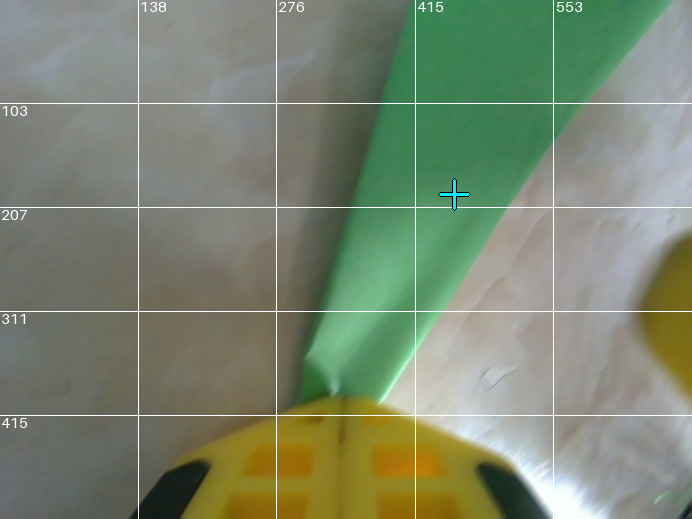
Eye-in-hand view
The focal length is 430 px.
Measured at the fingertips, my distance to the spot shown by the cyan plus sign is 5.6 centimetres.
